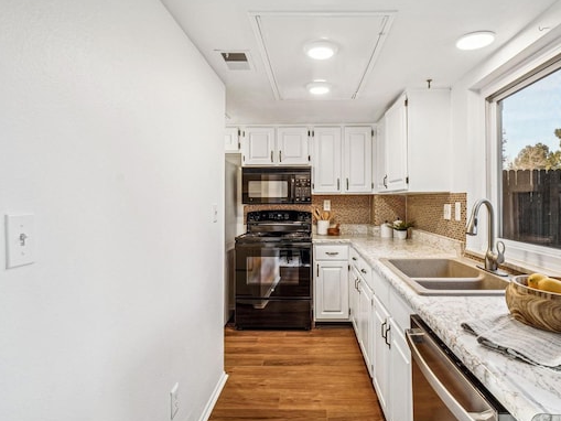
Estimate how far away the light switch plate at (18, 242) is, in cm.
68.4
